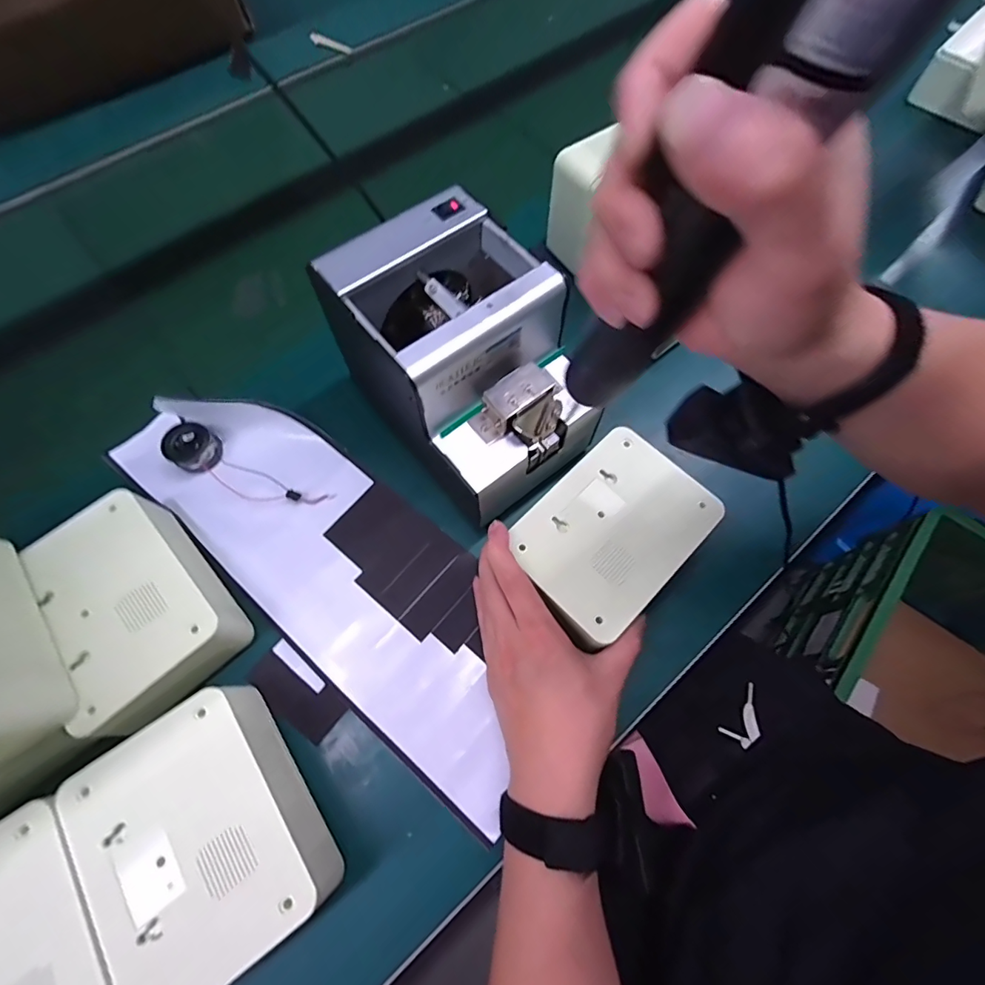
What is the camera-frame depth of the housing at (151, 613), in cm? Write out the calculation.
Edge pixels: (67, 731), (243, 611)
True span across the line of sight: about 14.9 cm
Span in the image = sqrt((243 - 67)^2 + (731 - 611)^2) = 213 px
Focal length: about 480 px
Depth = focal length * true span / span in the image = 480 * 14.9 / 213 = 33.6 cm
